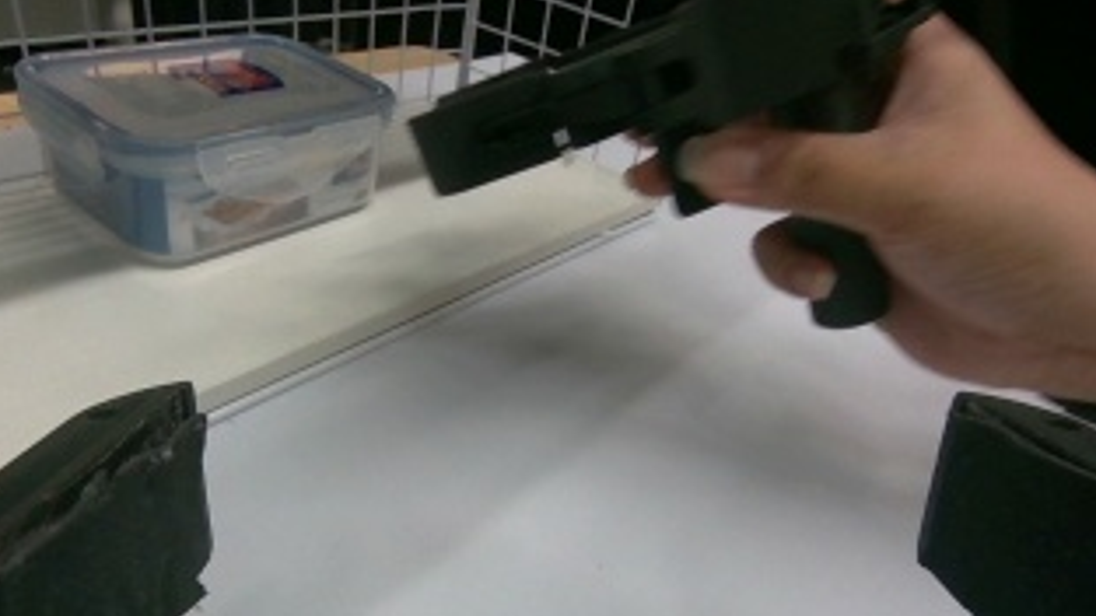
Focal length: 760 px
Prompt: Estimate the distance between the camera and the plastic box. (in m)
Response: 0.258

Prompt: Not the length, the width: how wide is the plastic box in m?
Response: 0.126

